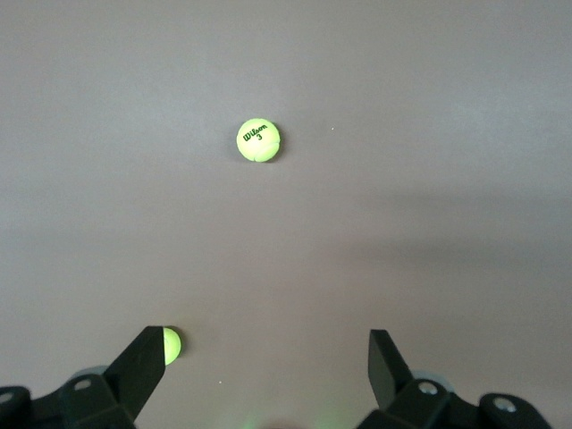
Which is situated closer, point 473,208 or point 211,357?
point 473,208

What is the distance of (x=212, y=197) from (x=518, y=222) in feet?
1.742

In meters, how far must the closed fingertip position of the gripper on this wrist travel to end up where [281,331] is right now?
0.513

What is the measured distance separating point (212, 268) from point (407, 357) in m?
0.401

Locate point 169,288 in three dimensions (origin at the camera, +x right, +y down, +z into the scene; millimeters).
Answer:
(-226, 132, 654)

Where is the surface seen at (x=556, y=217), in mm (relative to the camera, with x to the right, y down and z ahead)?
(453, -1, 582)

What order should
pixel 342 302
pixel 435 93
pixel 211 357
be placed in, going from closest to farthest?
1. pixel 435 93
2. pixel 342 302
3. pixel 211 357

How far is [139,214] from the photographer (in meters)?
0.629

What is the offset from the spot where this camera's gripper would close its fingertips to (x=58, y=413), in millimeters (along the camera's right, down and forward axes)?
(-56, -6, -65)

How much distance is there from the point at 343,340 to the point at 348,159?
33.6 centimetres

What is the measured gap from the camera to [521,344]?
626mm

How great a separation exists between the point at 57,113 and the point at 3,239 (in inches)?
10.69

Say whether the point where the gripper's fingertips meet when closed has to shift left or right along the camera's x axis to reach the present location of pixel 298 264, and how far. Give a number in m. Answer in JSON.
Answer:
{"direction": "right", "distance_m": 0.029}

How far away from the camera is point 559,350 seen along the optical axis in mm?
624

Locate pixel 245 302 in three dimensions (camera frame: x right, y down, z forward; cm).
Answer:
(-8.1, 15.7, 64.8)

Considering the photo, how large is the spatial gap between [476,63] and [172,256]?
0.610 metres

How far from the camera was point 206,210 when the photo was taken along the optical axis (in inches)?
24.39

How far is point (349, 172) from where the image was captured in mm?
589

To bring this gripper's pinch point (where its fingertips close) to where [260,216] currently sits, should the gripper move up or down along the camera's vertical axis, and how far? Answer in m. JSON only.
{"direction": "up", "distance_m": 0.065}

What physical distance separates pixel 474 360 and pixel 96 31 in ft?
2.896

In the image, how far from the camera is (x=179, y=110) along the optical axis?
1.933 ft

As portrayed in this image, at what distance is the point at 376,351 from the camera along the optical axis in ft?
0.465

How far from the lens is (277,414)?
690mm

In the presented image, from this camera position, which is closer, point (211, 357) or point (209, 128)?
point (209, 128)

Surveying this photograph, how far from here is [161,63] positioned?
1.892ft

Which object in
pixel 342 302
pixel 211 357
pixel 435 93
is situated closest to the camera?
pixel 435 93

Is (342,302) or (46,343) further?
(46,343)
